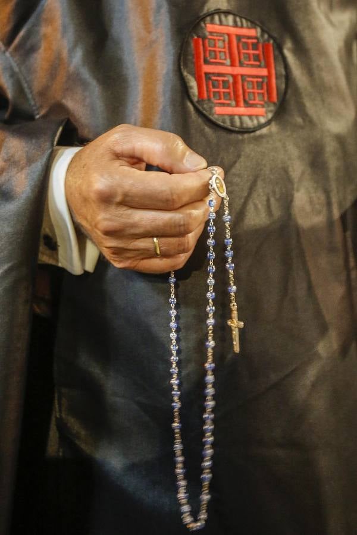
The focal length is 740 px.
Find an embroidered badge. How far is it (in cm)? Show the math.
Position in the image: (234, 71)
Edges: (205, 14), (261, 127)
Size in pixels = √((261 − 205)² + (127 − 14)²) = 126 px
Actual size ≈ 9.0 cm
Depth = focal length × actual size ÷ size in pixels = 740 × 9.0 ÷ 126 = 52.9 cm
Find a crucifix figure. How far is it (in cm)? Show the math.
Position in the image: (235, 327)
Edges: (234, 304), (237, 352)
Size in pixels = √((237 − 234)² + (352 − 304)²) = 48 px
Actual size ≈ 3.2 cm
Depth = focal length × actual size ÷ size in pixels = 740 × 3.2 ÷ 48 = 49.3 cm
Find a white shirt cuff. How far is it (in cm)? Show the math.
Position in the image: (63, 219)
Edges: (55, 148), (78, 274)
Size in pixels = √((78 − 55)² + (274 − 148)²) = 128 px
Actual size ≈ 9.0 cm
Depth = focal length × actual size ÷ size in pixels = 740 × 9.0 ÷ 128 = 52.0 cm
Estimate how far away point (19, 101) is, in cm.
52.6
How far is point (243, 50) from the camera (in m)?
0.54
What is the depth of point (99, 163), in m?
0.46
